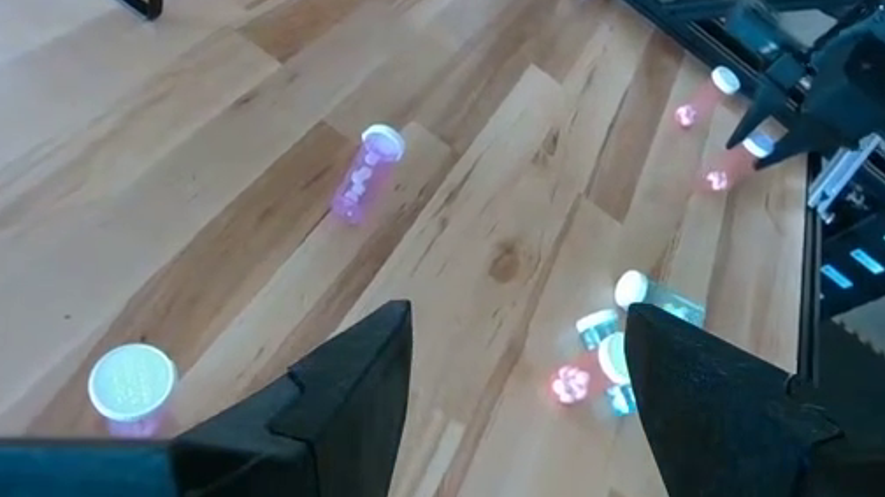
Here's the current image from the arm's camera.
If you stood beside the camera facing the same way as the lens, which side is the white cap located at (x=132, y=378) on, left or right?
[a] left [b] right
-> a
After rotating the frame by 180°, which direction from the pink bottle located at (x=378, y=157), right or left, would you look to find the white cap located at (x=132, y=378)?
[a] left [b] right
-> b
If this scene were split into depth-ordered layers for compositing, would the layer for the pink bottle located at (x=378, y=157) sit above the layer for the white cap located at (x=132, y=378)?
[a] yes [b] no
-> b
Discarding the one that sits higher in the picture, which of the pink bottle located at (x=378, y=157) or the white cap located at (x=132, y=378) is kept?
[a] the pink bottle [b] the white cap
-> b
